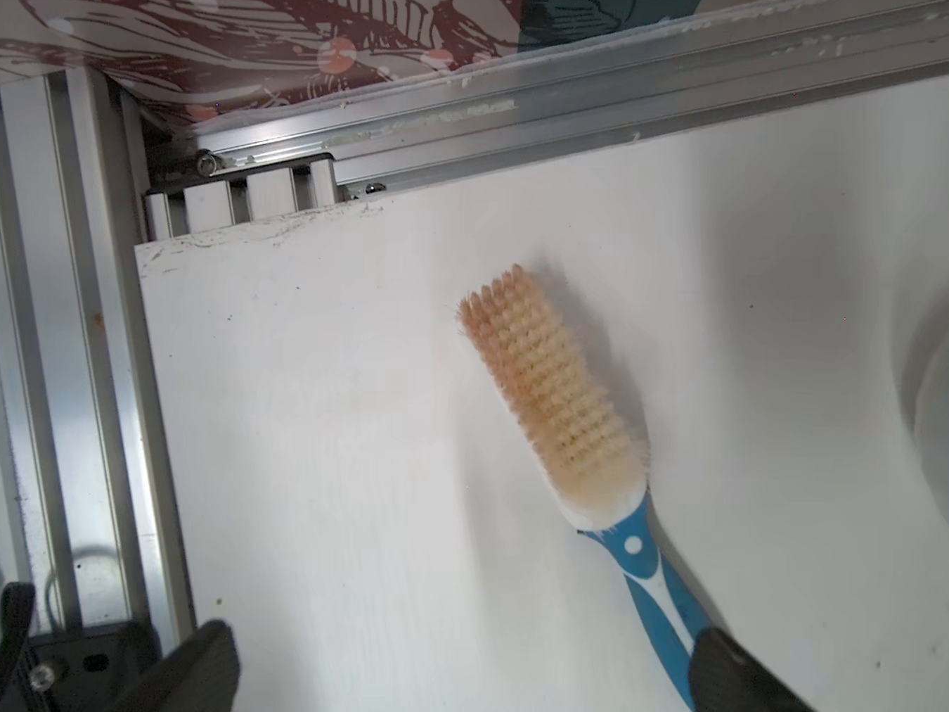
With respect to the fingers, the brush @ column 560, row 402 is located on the right.
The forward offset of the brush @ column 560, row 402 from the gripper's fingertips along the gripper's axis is 7.7 centimetres.
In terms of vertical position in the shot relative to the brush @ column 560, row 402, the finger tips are further down.
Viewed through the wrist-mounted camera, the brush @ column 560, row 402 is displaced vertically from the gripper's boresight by 0.9 centimetres up.
